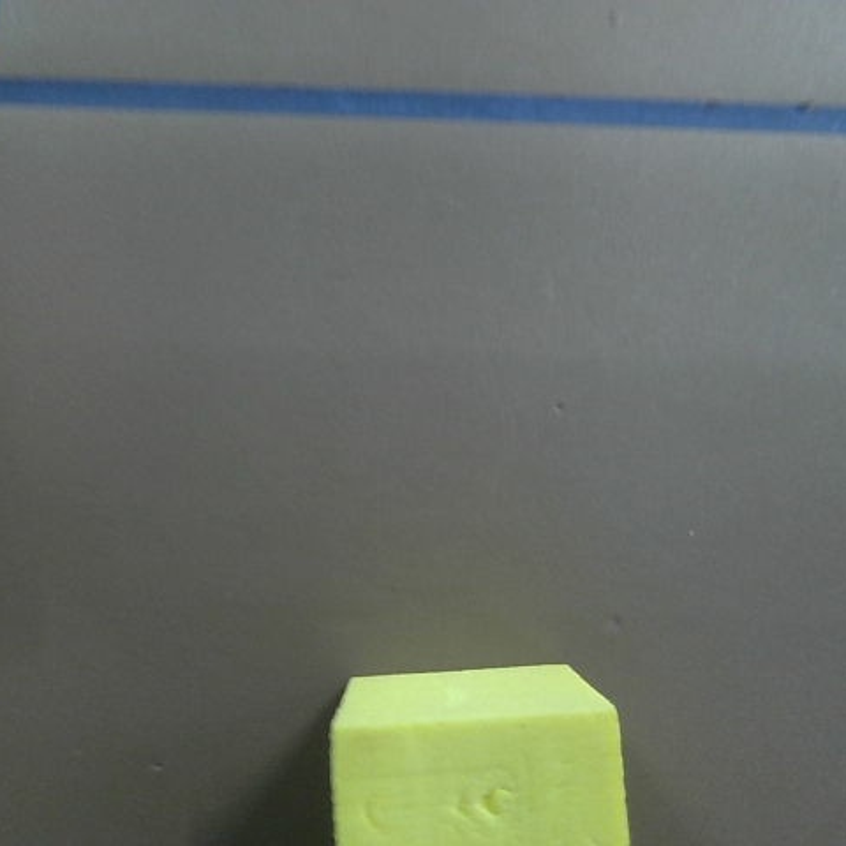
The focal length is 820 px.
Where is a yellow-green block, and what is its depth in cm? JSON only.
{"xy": [473, 756], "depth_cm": 17.3}
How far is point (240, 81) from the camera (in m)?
0.259
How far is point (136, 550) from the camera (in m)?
0.239
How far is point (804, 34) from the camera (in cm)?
26.3
